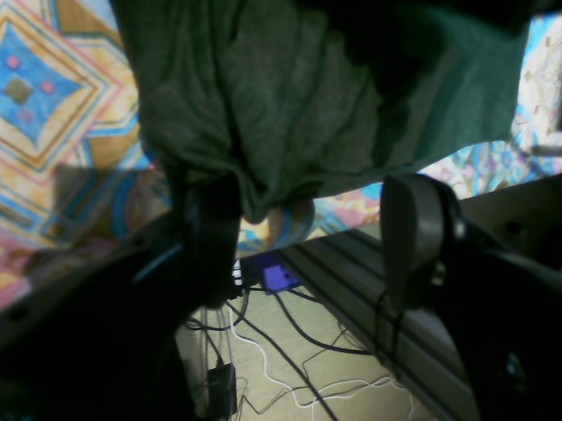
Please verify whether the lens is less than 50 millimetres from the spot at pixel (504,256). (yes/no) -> no
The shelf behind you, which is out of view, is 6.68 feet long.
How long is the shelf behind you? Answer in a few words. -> 6.68 feet
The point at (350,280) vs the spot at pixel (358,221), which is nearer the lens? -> the spot at pixel (358,221)
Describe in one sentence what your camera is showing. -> Dark gripper fingers are positioned over a crumpled dark green cloth on a colourful patterned surface, with cables lying on the floor below.
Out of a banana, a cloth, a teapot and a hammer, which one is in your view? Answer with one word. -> Cloth
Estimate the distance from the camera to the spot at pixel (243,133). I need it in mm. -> 138 millimetres
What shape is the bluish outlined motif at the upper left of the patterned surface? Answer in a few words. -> A diamond
